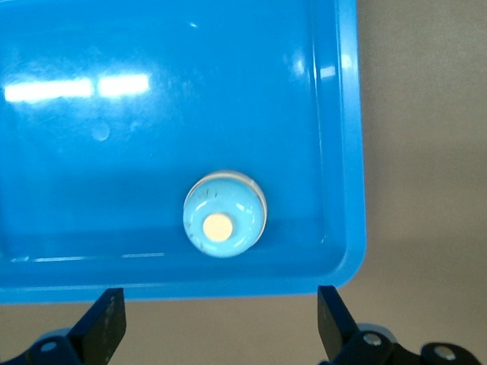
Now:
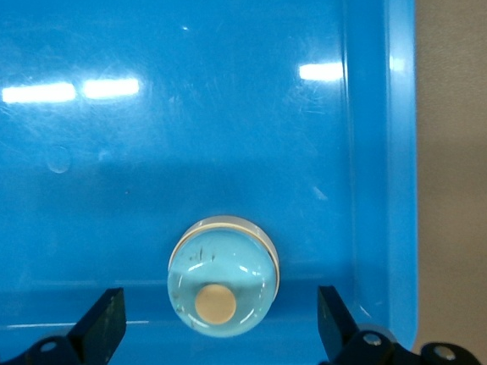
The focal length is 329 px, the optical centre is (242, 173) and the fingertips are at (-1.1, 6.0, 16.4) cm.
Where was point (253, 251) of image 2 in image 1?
[246, 192]
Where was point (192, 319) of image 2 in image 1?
[201, 240]
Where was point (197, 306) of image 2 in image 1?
[205, 229]
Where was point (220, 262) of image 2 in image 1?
[221, 199]
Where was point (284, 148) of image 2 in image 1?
[269, 119]
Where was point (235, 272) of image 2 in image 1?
[232, 206]
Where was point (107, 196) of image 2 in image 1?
[138, 157]
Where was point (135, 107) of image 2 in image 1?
[157, 89]
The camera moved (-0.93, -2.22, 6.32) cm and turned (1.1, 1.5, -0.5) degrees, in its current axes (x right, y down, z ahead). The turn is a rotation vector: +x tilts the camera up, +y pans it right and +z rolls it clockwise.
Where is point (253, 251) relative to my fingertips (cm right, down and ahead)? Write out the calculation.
In image 1: (246, 192)
Lens distortion: small
Corrected for the turn = (246, 192) rotated by (-1.1, -1.5, 0.5) degrees = (237, 198)
Disparity in y = 198 - 251 = -53 px
Pixels from centre = 198 - 173 = 25 px
Depth = (focal length × move down - pixels from centre × move ahead) / disparity = (329 × (-2.22) - 25 × 6.32) / (-53) = (-730.38 - 158) / (-53) = -888.38 / (-53) = 16.8 cm
Right of the camera = (x - centre x) × depth / focal length = (253 - 242) × 16.8 / 329 = 0.6 cm
Down from the camera = (y - centre y) × depth / focal length = (251 - 173) × 16.8 / 329 = 4.0 cm
From the fingertips = (right, down, depth) - fingertips = (0.6, 4.0, 16.8) - (-1.1, 6.0, 16.4) = (1.7, -2.0, 0.4) cm
Between the fingers? no
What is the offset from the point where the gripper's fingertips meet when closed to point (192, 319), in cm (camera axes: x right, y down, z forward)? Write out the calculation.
In image 1: (201, 240)
Lens distortion: small
Corrected for the turn = (201, 240) rotated by (-1.1, -1.5, 0.5) degrees = (191, 246)
Disparity in y = 246 - 319 = -73 px
Pixels from centre = 246 - 173 = 73 px
Depth = (focal length × move down - pixels from centre × move ahead) / disparity = (329 × (-2.22) - 73 × 6.32) / (-73) = (-730.38 - 461.36) / (-73) = -1191.74 / (-73) = 16.3 cm
Right of the camera = (x - centre x) × depth / focal length = (192 - 242) × 16.3 / 329 = -2.5 cm
Down from the camera = (y - centre y) × depth / focal length = (319 - 173) × 16.3 / 329 = 7.2 cm
From the fingertips = (right, down, depth) - fingertips = (-2.5, 7.2, 16.3) - (-1.1, 6.0, 16.4) = (-1.4, 1.2, -0.1) cm
Between the fingers? maybe
